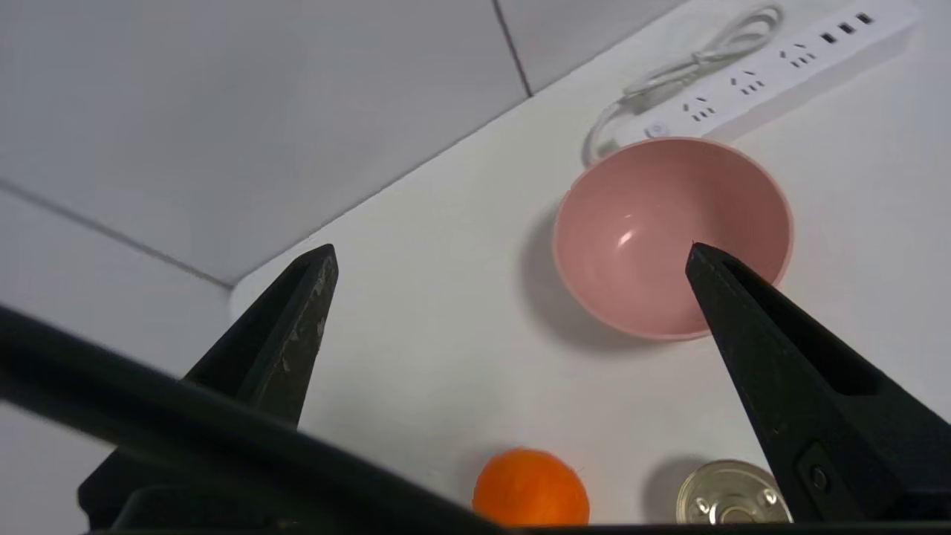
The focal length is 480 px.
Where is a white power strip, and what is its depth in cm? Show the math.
Location: (800, 65)
Opposite edges: (754, 53), (785, 112)
Span in the image = sqrt((785 - 754)^2 + (112 - 53)^2) = 67 px
Real span: about 5.5 cm
Depth = focal length * real span / span in the image = 480 * 5.5 / 67 = 39.4 cm
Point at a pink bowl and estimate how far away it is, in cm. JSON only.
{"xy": [674, 192], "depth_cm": 38.5}
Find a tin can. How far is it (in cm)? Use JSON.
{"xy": [728, 495], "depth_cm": 27.8}
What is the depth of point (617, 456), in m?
0.340
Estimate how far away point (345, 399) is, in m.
0.443
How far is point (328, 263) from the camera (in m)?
0.112
